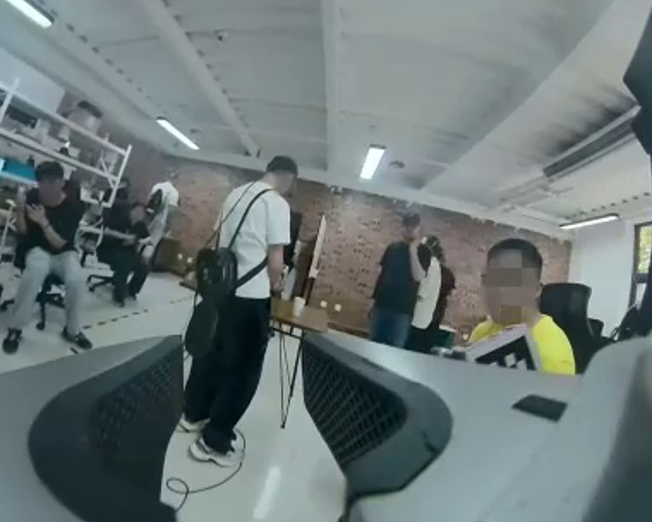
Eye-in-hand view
Query: Depth check: which is nearer the camera, point (313, 169) or point (467, 86)? Answer in a sentence.
Result: Looking at point (313, 169) and point (467, 86), the camera sits closer to point (467, 86).
Query: Given point (434, 181) and point (261, 229), return the one closer to the camera. Answer in a sentence.
Result: Checking point (434, 181) against point (261, 229), the one with less depth is point (261, 229).
Query: Which sits closer to the camera, point (191, 103) or point (488, 186), in this frame? Answer in a sentence.
Result: Of point (191, 103) and point (488, 186), the shallower in depth is point (191, 103).
